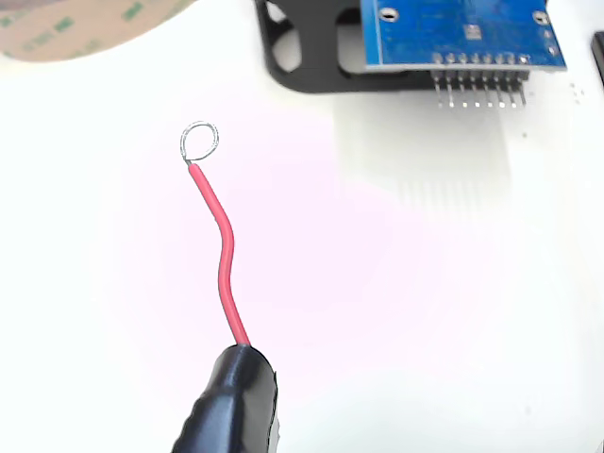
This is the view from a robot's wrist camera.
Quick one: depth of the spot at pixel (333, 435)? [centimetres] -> 26.7
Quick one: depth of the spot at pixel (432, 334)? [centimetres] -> 28.5
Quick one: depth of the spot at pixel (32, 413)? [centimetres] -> 28.0
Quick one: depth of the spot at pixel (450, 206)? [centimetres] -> 31.5
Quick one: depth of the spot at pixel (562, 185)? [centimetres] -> 31.5
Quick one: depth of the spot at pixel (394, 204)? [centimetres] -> 31.8
